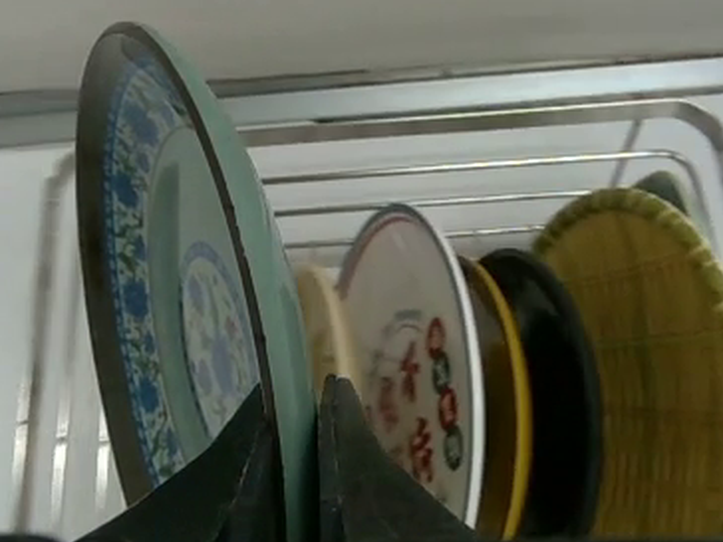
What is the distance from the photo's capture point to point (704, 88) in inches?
19.80

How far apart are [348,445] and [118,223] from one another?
129 mm

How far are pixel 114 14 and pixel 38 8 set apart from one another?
0.139 feet

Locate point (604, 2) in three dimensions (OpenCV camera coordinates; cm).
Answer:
(14.6, -16.2, 48.3)

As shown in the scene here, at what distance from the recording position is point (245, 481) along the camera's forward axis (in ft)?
0.307

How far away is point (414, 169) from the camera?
480 millimetres

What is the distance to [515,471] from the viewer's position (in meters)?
0.261

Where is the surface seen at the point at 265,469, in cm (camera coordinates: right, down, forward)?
(-1.2, 2.5, 10.0)

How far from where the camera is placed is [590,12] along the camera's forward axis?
491 mm

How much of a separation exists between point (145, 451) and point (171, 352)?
1.11 inches

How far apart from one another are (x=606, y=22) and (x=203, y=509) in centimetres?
48.4

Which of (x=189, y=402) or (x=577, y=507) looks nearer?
(x=189, y=402)

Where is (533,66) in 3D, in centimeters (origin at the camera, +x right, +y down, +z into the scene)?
(11.2, -13.4, 52.4)

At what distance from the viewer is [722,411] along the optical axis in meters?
0.256

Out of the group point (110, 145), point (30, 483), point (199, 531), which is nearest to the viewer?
point (199, 531)

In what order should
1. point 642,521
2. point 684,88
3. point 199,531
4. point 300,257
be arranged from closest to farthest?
1. point 199,531
2. point 642,521
3. point 300,257
4. point 684,88

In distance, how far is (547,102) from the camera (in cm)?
50.8

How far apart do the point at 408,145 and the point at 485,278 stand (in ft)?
0.690

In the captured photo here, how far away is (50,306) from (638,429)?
32.6 centimetres

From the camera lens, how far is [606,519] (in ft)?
0.977

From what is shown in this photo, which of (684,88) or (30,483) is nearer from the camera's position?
(30,483)

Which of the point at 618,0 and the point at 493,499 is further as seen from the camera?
the point at 618,0

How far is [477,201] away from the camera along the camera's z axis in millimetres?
469
